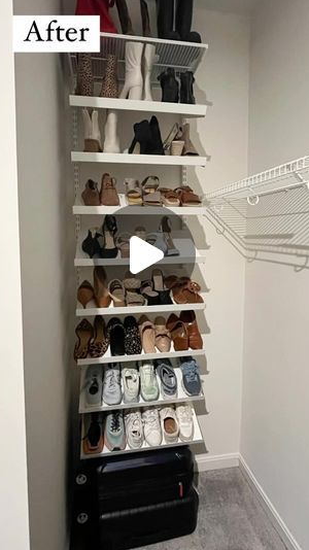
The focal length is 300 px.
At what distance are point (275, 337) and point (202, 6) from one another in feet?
5.49

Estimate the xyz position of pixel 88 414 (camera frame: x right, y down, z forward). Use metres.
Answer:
(-0.31, 0.65, 1.45)

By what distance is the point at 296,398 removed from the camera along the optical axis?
1313 millimetres

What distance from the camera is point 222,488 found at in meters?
1.69

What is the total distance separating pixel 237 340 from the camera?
5.76 ft

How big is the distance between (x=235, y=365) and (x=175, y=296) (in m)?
0.68

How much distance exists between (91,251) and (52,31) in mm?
777

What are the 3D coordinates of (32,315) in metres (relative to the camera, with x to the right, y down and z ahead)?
(-0.27, 0.09, 0.66)

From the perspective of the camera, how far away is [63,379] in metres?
1.21

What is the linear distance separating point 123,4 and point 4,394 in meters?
1.52

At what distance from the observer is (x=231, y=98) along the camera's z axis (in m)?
1.54

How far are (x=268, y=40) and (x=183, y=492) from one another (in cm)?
210

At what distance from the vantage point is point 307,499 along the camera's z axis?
1.27m

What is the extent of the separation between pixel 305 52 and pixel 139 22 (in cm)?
81

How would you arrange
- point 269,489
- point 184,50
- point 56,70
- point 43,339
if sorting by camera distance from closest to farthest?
point 43,339
point 56,70
point 184,50
point 269,489

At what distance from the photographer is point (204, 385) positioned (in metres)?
1.75

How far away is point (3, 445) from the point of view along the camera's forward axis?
57 cm

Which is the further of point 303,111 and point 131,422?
point 131,422

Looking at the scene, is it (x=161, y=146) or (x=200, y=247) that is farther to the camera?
(x=200, y=247)

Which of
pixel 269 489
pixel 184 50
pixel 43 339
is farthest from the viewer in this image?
pixel 269 489

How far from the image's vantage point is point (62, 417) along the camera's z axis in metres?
1.18

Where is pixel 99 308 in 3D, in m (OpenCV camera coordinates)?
(-0.23, 0.13, 1.24)

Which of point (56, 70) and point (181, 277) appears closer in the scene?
point (56, 70)
